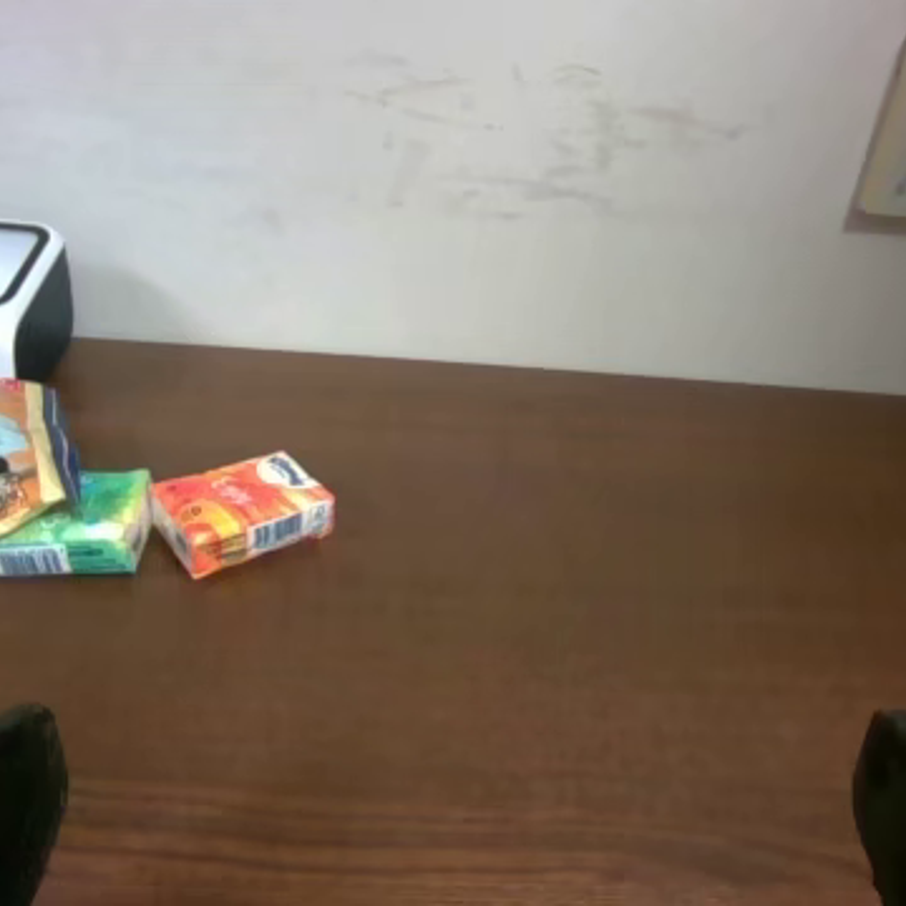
(1) What's the real length of the box @ <237, 512>, longest dimension?
Solution: about 7.7 cm
(2) What distance is the box @ <237, 512> from the camera at?
Solution: about 38.7 cm
